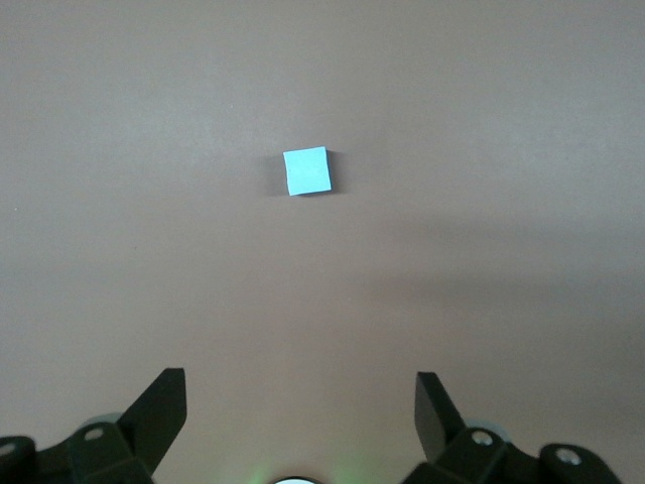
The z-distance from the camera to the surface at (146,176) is sixty centimetres.
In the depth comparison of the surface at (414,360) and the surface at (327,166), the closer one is the surface at (327,166).
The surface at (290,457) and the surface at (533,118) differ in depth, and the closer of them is the surface at (533,118).
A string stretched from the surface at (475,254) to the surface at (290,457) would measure forty-seven centimetres.
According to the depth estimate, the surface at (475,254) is sixty-two centimetres from the camera.
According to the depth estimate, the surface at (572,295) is sixty-three centimetres from the camera.
